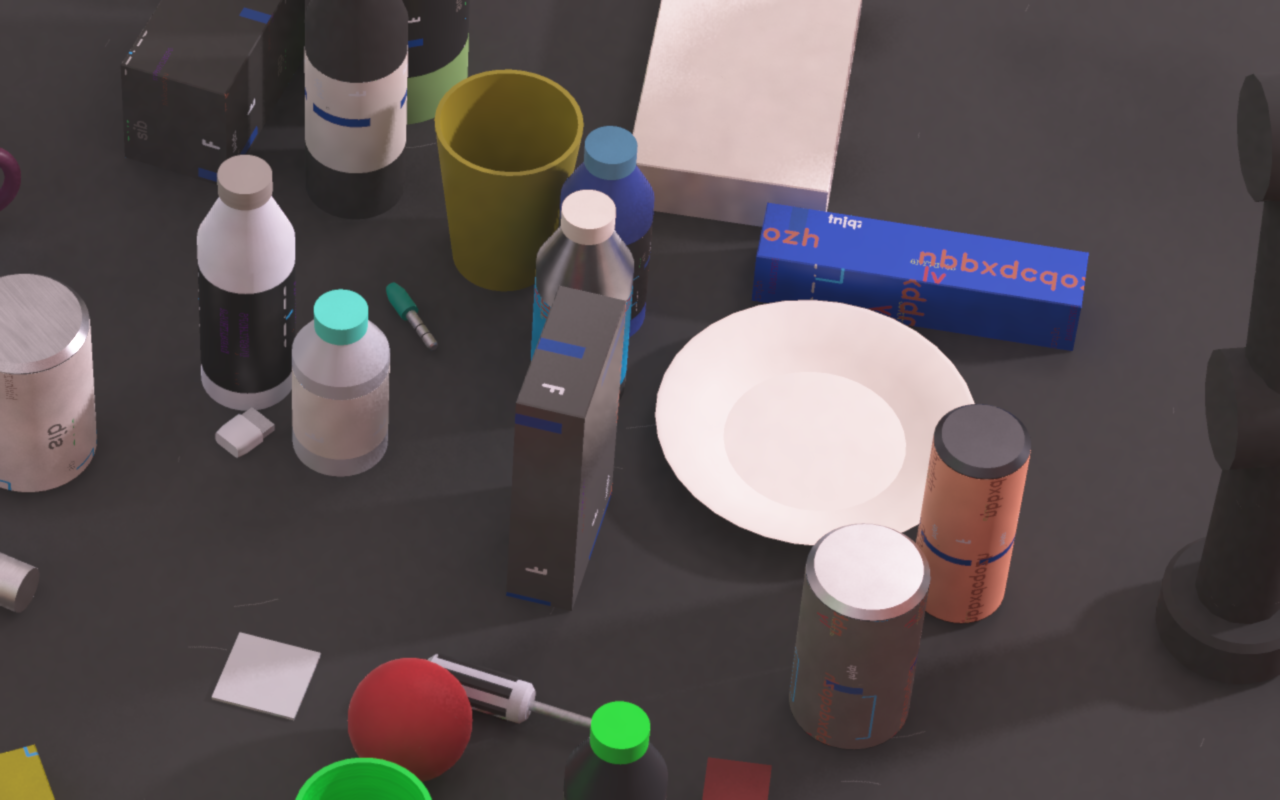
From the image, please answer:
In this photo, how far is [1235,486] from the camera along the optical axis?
238.0cm

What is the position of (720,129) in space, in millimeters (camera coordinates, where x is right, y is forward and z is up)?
(48, 2676, 163)

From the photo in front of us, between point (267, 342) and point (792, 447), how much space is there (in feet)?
1.01

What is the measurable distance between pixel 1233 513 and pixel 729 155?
431 mm

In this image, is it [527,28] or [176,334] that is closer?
[176,334]

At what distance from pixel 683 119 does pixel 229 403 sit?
0.34m

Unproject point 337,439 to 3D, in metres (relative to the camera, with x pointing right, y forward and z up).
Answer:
(-0.170, 2.508, -0.022)

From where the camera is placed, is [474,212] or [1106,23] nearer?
[474,212]

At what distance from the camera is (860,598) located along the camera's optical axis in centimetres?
233.8

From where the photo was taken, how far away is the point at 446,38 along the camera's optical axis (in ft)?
8.79

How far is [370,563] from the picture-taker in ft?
8.18

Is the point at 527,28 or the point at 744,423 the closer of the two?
the point at 744,423

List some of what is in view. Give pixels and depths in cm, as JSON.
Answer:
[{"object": "box", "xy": [564, 447], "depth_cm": 237.5}]

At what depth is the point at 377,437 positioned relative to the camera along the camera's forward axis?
2.52 m

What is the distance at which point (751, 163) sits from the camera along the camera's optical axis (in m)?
2.66

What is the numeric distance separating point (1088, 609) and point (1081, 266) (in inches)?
9.02

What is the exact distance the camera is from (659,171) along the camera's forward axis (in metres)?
2.65

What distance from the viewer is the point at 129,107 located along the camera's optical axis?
8.702ft
